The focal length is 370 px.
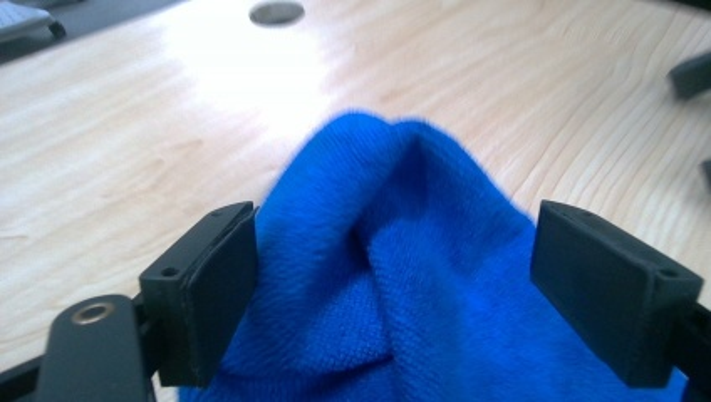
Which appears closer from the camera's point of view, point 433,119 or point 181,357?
point 181,357

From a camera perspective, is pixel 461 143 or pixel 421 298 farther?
pixel 461 143

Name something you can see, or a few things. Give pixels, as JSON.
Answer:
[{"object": "fabric", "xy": [394, 277]}]

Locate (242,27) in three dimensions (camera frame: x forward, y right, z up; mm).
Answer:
(311, -98, 149)

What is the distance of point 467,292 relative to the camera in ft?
0.49

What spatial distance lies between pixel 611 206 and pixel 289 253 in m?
0.17

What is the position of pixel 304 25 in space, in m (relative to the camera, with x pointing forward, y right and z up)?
(0.312, -0.045, 0.151)

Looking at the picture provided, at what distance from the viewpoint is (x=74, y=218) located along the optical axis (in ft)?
0.62

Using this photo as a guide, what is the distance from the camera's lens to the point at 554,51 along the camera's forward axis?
0.28 m

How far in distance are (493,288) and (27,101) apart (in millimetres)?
322

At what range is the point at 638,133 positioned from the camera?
22.3 cm

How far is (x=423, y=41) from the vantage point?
0.963 ft

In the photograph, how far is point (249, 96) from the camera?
0.25 m

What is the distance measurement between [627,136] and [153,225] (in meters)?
0.28

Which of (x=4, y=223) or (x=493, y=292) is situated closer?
(x=493, y=292)

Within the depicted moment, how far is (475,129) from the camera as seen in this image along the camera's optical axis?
22.7cm

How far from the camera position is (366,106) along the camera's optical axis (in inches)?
9.53

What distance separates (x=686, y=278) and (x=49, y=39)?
1.97 m
